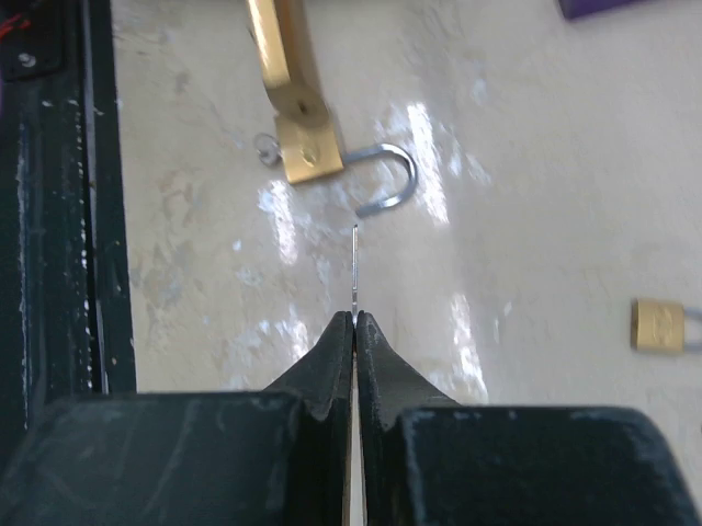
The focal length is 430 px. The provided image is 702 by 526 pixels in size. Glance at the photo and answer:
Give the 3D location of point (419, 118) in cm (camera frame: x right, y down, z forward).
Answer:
(5.3, -13.3, 38.0)

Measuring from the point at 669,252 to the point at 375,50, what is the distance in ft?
0.993

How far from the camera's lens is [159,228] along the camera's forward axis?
40.0 centimetres

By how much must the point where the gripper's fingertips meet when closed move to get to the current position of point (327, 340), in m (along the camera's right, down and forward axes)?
(-0.007, 0.001, -0.037)

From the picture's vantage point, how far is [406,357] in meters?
0.346

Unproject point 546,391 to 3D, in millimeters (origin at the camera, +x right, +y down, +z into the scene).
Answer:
(142, 93, 326)

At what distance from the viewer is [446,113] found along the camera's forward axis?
378 millimetres

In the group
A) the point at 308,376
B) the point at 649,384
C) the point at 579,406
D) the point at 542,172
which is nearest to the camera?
the point at 579,406

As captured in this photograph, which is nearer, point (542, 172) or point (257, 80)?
point (542, 172)

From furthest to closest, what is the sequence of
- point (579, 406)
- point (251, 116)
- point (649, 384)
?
point (251, 116) > point (649, 384) > point (579, 406)

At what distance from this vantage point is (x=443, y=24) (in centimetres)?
39.3

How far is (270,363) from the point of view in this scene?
0.362 m

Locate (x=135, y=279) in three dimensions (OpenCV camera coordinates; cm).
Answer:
(-20.6, 0.9, 39.4)

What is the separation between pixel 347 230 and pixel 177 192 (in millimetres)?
168

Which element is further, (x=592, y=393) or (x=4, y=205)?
(x=4, y=205)

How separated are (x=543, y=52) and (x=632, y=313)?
0.235 metres

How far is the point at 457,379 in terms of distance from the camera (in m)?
0.337

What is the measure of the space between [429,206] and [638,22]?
24.1cm

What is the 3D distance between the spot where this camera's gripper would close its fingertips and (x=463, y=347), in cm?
21.3

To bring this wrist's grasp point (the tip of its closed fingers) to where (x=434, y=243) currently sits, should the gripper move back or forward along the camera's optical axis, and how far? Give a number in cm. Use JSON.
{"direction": "forward", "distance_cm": 20.9}

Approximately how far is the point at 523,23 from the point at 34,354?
0.535m

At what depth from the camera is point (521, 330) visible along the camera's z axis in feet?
1.104

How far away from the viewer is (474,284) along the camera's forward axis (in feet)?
1.142

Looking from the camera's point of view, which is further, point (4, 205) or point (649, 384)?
point (4, 205)

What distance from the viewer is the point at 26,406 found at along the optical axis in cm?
37.9

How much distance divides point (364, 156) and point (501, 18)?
0.178 m

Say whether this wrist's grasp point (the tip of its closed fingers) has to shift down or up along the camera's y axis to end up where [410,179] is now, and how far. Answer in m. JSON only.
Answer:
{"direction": "up", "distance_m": 0.096}
